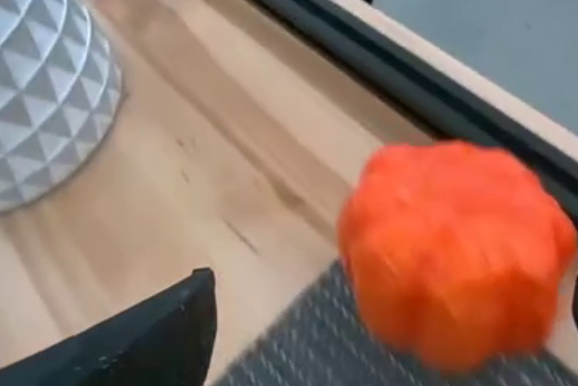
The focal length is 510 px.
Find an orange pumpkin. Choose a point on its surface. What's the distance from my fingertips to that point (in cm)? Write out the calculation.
Where the fingertips would meet: at (405, 291), depth ≈ 10.9 cm
Orange pumpkin: at (457, 234), depth ≈ 14.1 cm
Forward = object depth - fingertip depth = 14.1 - 10.9 = 3.2 cm
Right of the fingertips ≈ 1.8 cm
Down from the fingertips ≈ -1.0 cm
Distance = √(forward² + right² + down²) = √(3.2² + 1.8² + (-1.0)²) = 3.8 cm
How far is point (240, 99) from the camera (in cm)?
26.2
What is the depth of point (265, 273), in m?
0.215
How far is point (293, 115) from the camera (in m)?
0.251
